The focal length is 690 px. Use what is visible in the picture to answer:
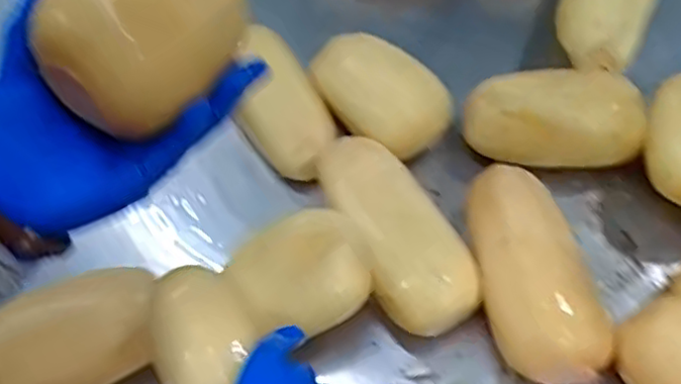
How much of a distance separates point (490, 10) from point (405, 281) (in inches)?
14.85

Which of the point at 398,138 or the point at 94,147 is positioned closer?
the point at 94,147

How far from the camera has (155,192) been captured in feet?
1.85

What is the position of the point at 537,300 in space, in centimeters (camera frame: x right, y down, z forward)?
(13.4, 7.4, 46.9)

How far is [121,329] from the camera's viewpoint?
0.48m

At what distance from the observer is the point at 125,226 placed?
1.837 ft

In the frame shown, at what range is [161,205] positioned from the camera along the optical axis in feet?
1.88

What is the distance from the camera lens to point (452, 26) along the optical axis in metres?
0.74

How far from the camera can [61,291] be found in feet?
1.60

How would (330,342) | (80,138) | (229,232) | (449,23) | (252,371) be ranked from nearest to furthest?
(80,138) → (252,371) → (330,342) → (229,232) → (449,23)

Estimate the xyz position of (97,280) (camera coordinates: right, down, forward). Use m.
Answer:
(-0.175, 0.064, 0.492)

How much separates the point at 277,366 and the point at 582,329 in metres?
0.21

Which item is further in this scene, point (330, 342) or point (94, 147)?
point (330, 342)

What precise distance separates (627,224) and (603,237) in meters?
0.02

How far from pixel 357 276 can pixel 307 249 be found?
4.0 centimetres

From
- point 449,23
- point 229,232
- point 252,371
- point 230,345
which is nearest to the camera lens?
point 252,371

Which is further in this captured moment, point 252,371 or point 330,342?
point 330,342

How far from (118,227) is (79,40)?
0.26 m

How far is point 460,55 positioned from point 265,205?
291 mm

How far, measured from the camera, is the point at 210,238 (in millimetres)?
608

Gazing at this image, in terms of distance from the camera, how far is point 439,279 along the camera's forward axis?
483mm

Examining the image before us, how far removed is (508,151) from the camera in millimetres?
561

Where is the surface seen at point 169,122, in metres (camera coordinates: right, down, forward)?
(-0.089, -0.036, 0.355)
